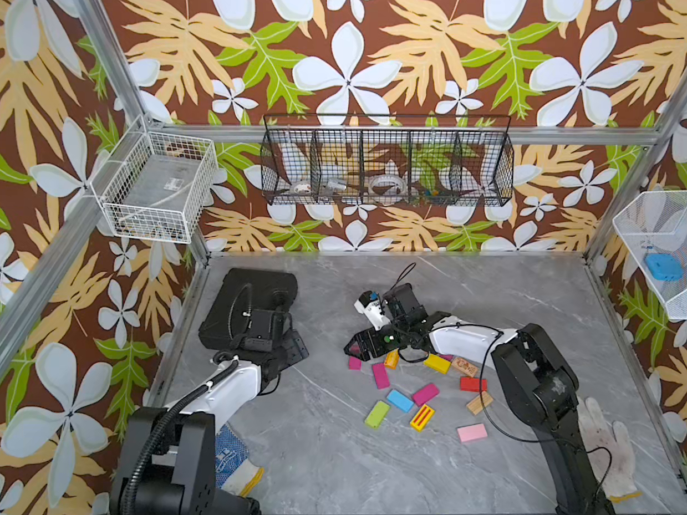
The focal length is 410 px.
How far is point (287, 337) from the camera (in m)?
0.851
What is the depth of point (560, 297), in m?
1.133
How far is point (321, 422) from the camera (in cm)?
90.2
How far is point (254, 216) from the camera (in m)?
1.172
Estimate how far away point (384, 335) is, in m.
0.895
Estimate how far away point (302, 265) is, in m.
1.208
